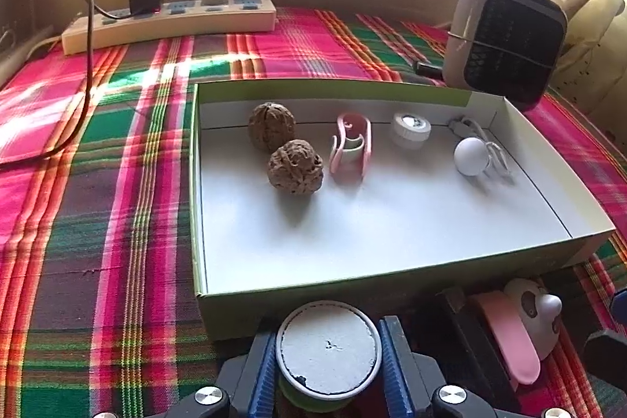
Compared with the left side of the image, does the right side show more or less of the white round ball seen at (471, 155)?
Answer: more
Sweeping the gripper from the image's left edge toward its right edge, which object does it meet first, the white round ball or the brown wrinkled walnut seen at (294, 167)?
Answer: the brown wrinkled walnut
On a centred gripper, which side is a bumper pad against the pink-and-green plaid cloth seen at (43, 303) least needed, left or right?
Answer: right
